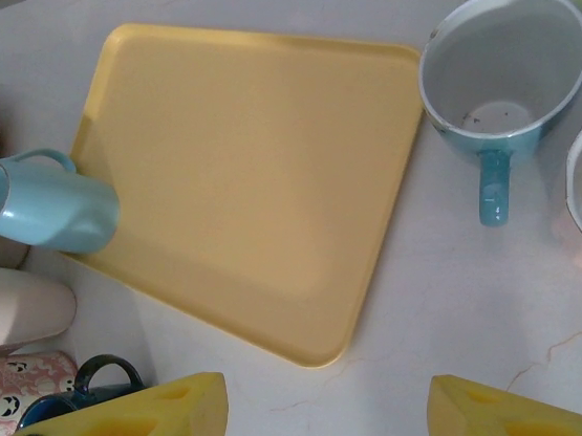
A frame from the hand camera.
Prompt: In image pixel coordinates, with x growing rightward, does the teal-handled mug located at x=49, y=208 have a larger x value than the handle located at x=495, y=161?
Response: no

Prompt: To crop this photo so the teal-handled mug located at x=49, y=208 stays in but the handle located at x=495, y=161 is cut off, which side should I trim from, left or right?
Response: right

Prompt: Should the robot plan a narrower path for the tray located at x=253, y=151 than for the handle located at x=495, y=161?
Response: no

Prompt: Claim one: the handle located at x=495, y=161 is bigger than the tray located at x=253, y=151. Claim two: the tray located at x=253, y=151 is bigger than the handle located at x=495, y=161. Which claim is true, claim one or claim two?
Response: claim two

